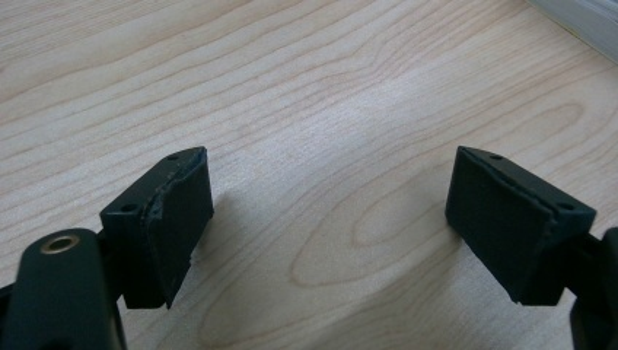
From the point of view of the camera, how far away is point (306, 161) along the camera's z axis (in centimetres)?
11.1

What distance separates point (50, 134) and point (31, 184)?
19 millimetres

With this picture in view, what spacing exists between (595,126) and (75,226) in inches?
7.35

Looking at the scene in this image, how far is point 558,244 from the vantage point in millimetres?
62

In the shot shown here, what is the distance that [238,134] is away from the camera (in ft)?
0.377

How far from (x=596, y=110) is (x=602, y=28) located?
0.040m

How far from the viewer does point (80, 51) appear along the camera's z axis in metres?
0.131

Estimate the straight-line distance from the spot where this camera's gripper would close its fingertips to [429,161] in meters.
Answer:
0.038

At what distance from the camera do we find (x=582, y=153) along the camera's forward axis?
4.44 inches

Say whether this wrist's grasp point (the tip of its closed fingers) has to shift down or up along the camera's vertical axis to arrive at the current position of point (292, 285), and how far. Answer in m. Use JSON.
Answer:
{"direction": "down", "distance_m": 0.037}

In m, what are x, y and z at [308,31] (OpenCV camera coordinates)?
(0.000, -0.062, 0.137)

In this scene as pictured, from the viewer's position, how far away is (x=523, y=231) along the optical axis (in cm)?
6.6

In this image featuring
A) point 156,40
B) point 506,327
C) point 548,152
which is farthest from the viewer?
point 156,40

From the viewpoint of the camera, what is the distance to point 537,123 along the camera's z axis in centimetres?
11.8

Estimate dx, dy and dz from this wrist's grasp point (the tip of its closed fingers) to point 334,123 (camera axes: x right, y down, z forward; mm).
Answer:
(5, -15, 10)

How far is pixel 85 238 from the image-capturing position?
62mm

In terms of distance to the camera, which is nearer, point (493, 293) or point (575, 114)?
point (493, 293)

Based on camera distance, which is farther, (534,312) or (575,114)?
(575,114)

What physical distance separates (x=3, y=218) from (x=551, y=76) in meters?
0.206

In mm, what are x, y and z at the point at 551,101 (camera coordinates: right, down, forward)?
(95, -29, 123)

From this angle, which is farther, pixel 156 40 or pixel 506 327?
pixel 156 40

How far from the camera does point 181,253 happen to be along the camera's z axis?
0.074 meters

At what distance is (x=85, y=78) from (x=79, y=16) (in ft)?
0.121

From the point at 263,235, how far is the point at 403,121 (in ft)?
0.215

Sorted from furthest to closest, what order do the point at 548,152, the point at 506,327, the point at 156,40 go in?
the point at 156,40 → the point at 548,152 → the point at 506,327

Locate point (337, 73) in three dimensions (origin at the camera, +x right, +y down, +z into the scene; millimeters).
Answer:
(11, -41, 127)

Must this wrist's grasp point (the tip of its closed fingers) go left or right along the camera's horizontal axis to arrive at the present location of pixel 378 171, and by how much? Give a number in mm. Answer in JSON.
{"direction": "right", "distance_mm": 19}
